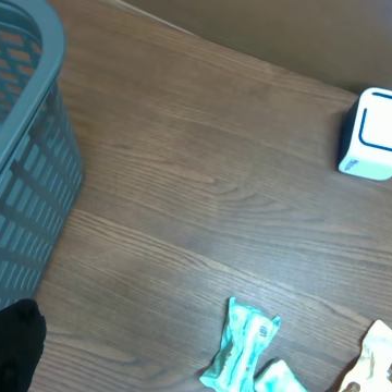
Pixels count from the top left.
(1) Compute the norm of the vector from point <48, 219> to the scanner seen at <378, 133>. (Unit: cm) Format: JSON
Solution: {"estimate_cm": 48.2}
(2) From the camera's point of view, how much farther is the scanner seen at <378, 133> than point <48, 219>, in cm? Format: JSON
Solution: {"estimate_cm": 8.9}
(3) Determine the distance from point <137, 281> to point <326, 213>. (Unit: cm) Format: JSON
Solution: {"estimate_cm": 31.0}
